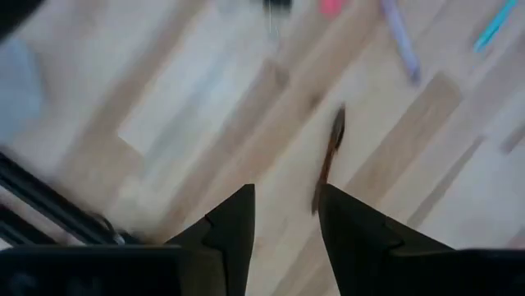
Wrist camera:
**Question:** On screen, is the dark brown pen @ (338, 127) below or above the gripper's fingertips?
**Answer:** Above

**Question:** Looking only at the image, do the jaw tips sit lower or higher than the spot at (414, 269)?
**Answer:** Higher

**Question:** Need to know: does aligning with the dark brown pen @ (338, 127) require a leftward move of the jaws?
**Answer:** No

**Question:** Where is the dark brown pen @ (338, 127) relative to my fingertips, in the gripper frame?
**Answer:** Right: 8 centimeters, then down: 3 centimeters, then forward: 22 centimeters

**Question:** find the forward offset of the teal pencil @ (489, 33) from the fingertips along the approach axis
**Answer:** ~25 centimeters

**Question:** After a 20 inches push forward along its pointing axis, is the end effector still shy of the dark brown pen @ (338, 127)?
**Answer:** No

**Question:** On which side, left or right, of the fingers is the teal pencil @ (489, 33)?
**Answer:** Right

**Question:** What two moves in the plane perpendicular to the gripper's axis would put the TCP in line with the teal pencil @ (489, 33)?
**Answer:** Right: 26 centimeters, then up: 8 centimeters

